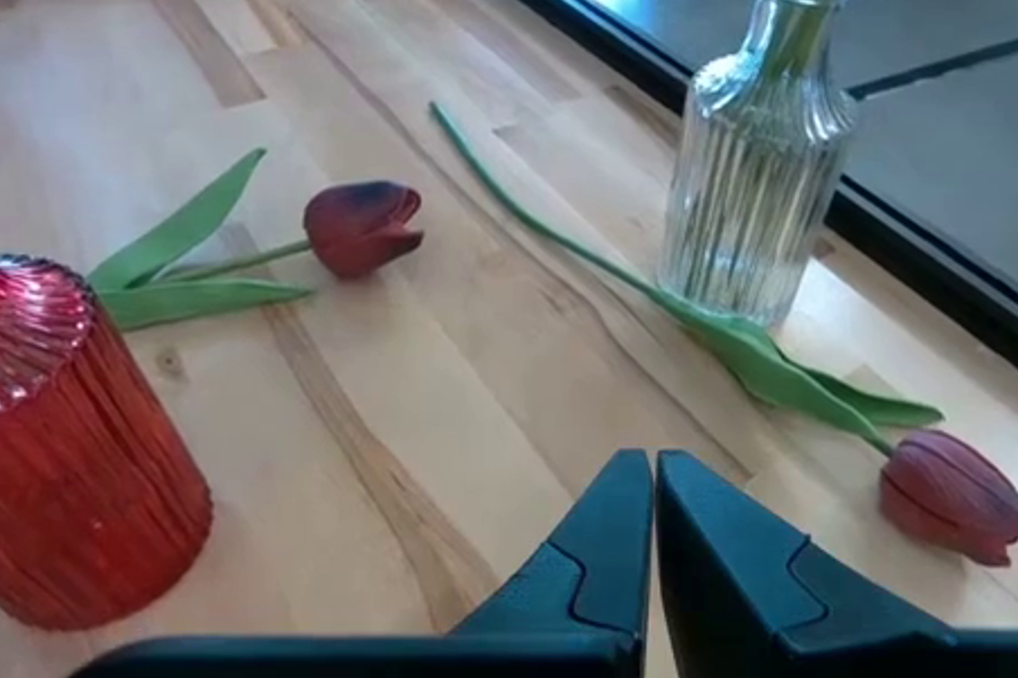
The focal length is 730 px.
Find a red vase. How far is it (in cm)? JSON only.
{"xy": [43, 485], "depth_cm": 16.0}
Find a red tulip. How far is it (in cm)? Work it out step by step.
Location: (953, 503)
Endpoints: (937, 544), (981, 455)
Span in the image = sqrt((981 - 937)^2 + (544 - 455)^2) = 99 px
True span ≈ 3.0 cm
Depth = focal length * true span / span in the image = 730 * 3.0 / 99 = 22.1 cm
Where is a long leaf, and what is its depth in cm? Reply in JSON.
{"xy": [134, 266], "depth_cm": 27.4}
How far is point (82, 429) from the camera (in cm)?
16.3
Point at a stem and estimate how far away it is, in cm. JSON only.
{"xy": [248, 260], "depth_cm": 29.7}
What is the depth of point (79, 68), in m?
0.39
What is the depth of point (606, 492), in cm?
8.7
